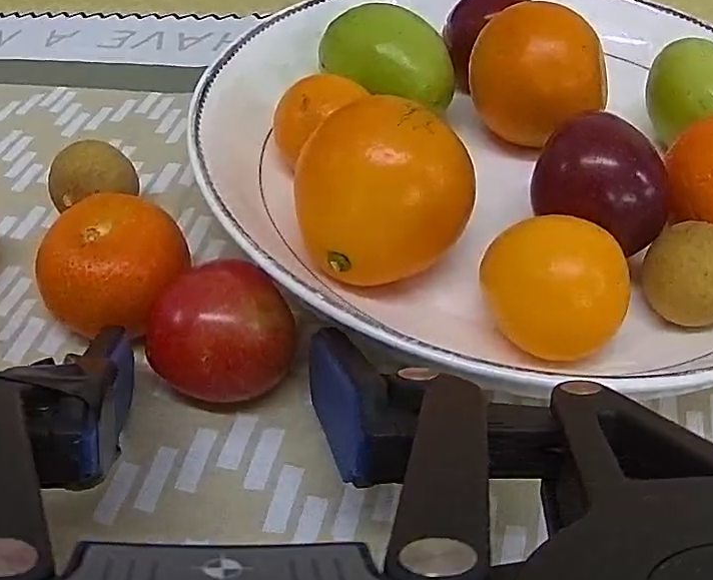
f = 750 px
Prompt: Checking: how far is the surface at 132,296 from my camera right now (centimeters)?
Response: approximately 16.3 cm

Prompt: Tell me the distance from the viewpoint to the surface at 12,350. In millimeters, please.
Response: approximately 174 mm

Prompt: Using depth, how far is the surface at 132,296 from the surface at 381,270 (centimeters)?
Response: approximately 5.6 cm

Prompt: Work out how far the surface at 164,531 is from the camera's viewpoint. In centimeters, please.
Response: approximately 14.3 cm

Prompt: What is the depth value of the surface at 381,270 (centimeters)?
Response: approximately 17.0 cm

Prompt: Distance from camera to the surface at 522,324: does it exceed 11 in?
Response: no

